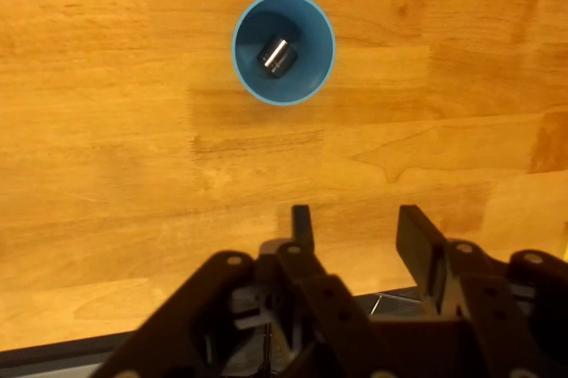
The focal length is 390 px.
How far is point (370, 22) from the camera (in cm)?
37.2
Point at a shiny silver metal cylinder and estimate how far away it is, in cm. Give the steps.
Pixel: (278, 55)
Edges: (265, 45), (290, 68)
Span in the image = sqrt((290 - 265)^2 + (68 - 45)^2) = 34 px
Real span: about 2.9 cm
Depth = focal length * real span / span in the image = 390 * 2.9 / 34 = 33.3 cm
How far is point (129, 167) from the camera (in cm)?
37.5
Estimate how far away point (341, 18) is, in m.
0.36
